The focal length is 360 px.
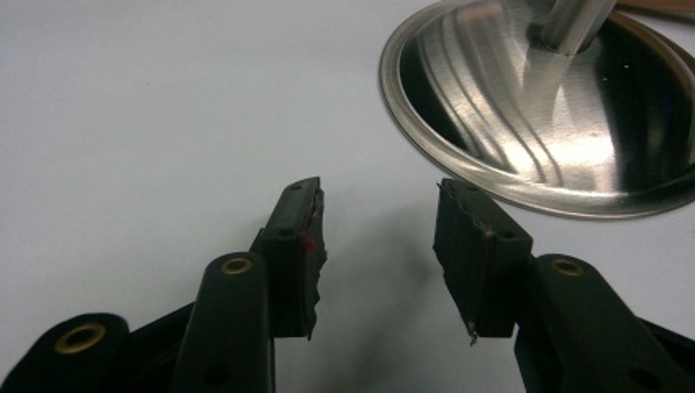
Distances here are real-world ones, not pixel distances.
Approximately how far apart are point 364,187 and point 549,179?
2.60 inches

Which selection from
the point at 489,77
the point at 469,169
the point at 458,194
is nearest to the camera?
the point at 458,194

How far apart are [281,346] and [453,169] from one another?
83mm

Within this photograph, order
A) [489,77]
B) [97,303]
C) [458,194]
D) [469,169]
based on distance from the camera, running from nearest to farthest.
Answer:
[458,194] → [97,303] → [469,169] → [489,77]

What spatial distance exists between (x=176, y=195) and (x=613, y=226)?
0.152m

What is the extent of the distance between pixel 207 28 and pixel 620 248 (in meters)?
0.207

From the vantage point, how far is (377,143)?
0.462 ft

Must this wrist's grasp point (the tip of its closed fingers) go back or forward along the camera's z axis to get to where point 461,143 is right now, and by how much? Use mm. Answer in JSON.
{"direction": "forward", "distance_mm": 22}

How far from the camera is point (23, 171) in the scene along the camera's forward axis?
0.136 metres

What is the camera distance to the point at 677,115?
141 mm

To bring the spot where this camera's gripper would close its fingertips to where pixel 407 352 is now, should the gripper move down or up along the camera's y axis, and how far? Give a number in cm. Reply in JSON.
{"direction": "down", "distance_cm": 4.1}

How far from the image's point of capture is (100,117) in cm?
15.1

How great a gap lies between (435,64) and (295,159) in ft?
0.257

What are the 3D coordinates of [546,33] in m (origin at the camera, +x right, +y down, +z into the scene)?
(0.083, -0.069, 0.148)

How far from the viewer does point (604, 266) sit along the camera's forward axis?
0.363 ft

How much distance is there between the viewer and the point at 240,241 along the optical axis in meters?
0.118

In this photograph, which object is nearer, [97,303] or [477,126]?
[97,303]

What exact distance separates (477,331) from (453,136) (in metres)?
0.083

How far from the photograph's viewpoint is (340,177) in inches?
5.18

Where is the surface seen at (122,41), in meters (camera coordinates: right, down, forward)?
(-0.116, -0.080, 0.181)

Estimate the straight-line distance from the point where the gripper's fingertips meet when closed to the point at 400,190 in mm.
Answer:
19

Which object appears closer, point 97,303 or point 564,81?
point 97,303

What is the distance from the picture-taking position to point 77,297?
108 mm

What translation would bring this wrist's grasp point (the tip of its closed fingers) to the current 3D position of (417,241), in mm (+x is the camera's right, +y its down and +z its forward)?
(13, 13, 5)

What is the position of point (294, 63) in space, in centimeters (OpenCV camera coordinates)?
(-2.5, -6.4, 16.9)

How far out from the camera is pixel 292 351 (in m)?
0.099
